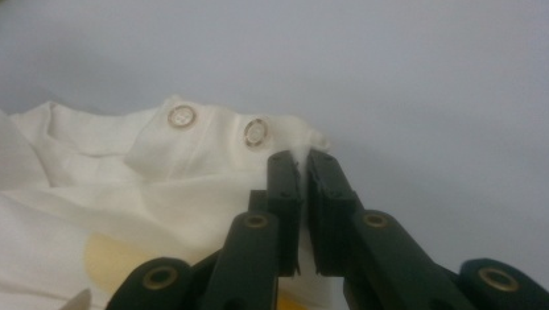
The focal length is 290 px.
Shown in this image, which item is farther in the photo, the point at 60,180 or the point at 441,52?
the point at 441,52

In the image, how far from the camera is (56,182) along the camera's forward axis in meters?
0.159

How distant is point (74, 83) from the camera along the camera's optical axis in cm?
21.4

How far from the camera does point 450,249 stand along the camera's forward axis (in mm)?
128

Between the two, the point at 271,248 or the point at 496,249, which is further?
the point at 496,249

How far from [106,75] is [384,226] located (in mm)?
225

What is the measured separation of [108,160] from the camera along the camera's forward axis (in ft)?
0.537

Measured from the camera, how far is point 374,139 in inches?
6.22

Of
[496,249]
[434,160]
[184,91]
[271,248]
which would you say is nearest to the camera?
[271,248]

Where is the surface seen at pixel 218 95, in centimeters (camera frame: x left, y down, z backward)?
(3.6, -3.9, -18.7)

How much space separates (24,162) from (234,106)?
12.4cm

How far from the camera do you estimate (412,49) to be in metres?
0.192

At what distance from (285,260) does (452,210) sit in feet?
0.328

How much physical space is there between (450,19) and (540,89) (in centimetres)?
7.6

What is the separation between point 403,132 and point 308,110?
55 mm

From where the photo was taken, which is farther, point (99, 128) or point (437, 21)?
point (437, 21)

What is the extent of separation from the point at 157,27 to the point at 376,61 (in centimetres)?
17.6

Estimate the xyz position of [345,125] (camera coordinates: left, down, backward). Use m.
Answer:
(-0.040, -0.017, -0.164)

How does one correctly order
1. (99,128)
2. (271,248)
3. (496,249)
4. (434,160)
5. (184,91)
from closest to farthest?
(271,248) < (496,249) < (434,160) < (99,128) < (184,91)

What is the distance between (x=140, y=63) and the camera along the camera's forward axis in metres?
0.217

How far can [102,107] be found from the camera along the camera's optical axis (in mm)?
199

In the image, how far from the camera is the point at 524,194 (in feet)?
0.442

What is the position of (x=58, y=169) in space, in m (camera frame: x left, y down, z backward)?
(0.122, 0.008, -0.161)
